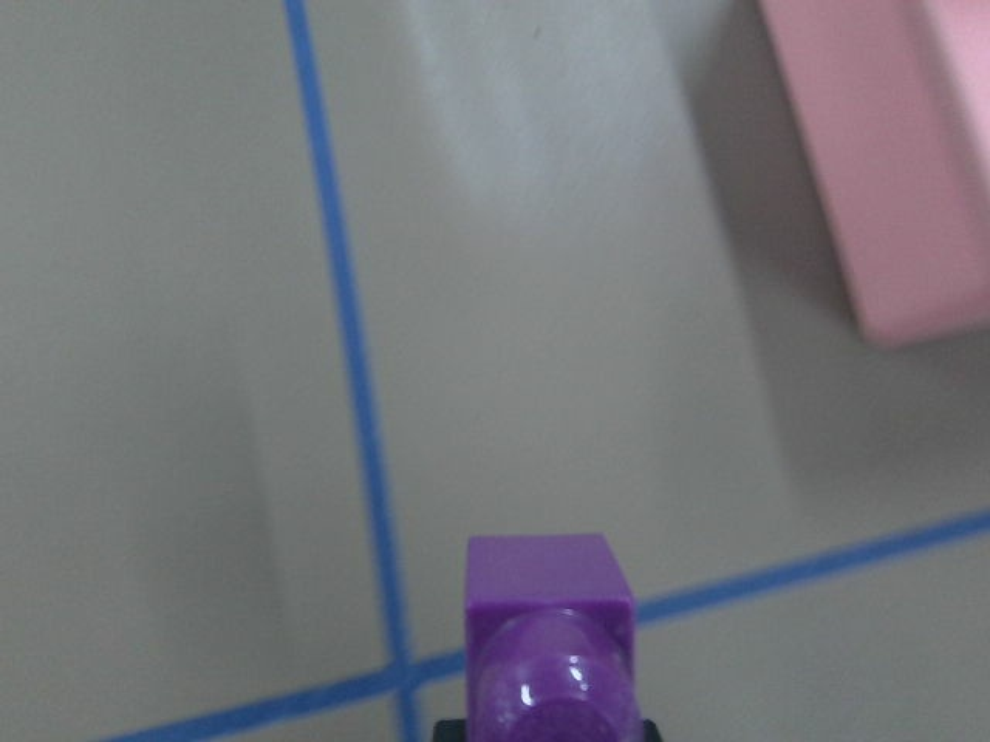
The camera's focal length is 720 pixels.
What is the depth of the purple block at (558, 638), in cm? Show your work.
Real size: about 3.5 cm
Opposite edges: (466, 640), (633, 637)
Size in the image = sqrt((633 - 466)^2 + (640 - 637)^2) = 167 px
Depth = focal length * real size / size in the image = 720 * 3.5 / 167 = 15.1 cm
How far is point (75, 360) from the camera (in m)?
0.32
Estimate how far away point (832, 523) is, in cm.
34.8
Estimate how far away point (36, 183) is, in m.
0.33
